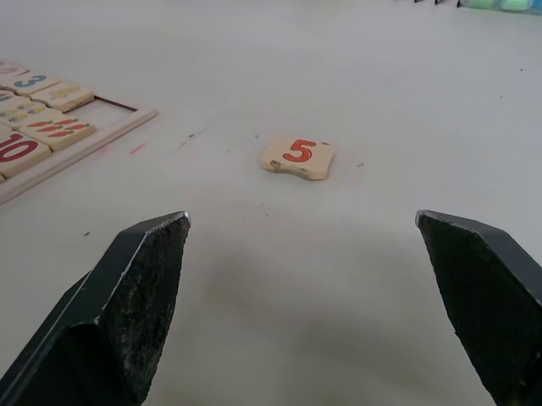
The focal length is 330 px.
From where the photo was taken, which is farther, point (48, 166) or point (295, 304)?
point (48, 166)

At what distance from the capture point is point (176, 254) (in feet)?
0.30

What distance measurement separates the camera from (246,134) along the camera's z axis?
19.4cm

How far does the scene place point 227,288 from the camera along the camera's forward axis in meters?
0.12

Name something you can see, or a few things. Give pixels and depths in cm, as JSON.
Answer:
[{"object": "tile", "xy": [298, 156], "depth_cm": 17.1}]

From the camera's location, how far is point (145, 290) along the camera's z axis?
0.07m

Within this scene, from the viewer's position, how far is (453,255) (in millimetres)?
82

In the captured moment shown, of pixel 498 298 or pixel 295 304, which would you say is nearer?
pixel 498 298

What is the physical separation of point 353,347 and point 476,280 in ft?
0.14

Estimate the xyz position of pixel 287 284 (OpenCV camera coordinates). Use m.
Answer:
(0.006, 0.029, 0.118)

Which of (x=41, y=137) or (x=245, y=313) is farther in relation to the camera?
(x=41, y=137)

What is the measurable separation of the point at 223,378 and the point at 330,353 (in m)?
0.03

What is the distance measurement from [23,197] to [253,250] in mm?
115

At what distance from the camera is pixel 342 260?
0.410 ft

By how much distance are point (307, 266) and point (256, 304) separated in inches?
0.97

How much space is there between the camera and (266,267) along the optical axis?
0.404 ft

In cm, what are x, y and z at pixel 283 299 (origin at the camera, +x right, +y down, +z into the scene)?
(0.4, 3.3, 11.4)

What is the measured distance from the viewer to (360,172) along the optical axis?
6.60 inches
